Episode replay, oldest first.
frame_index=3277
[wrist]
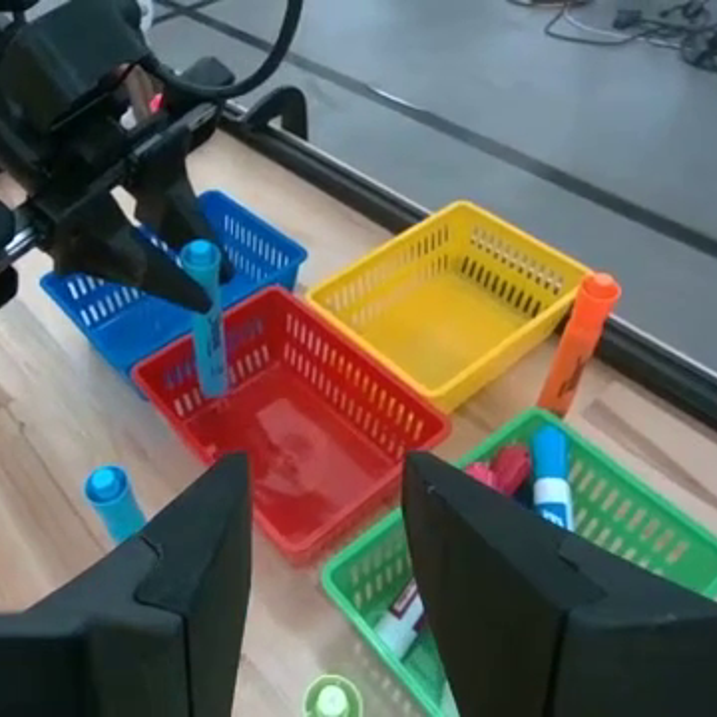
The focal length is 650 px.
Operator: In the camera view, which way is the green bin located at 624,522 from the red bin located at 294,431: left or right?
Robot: right
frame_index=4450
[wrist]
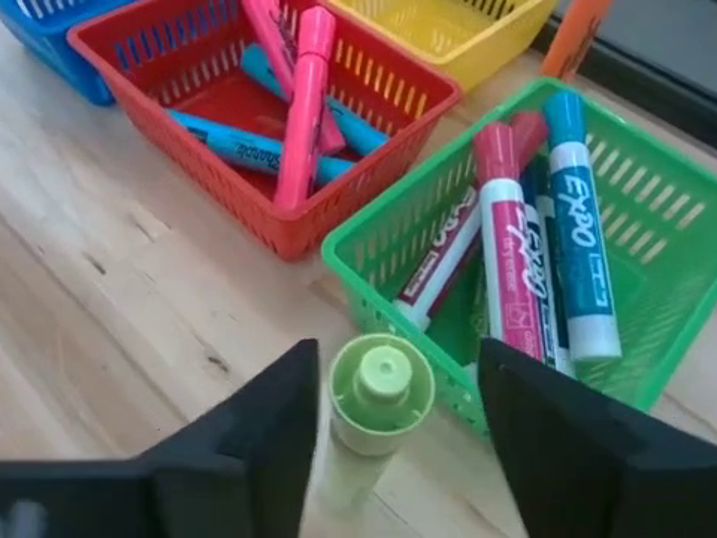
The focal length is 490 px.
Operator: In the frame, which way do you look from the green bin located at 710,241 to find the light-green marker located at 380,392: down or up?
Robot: down
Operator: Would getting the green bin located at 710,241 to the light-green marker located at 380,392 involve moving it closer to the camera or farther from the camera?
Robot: closer
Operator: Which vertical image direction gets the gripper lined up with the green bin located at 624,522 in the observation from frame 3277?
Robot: down
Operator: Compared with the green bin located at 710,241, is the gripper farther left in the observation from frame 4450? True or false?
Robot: true
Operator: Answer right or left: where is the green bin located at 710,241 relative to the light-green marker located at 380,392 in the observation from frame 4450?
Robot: right
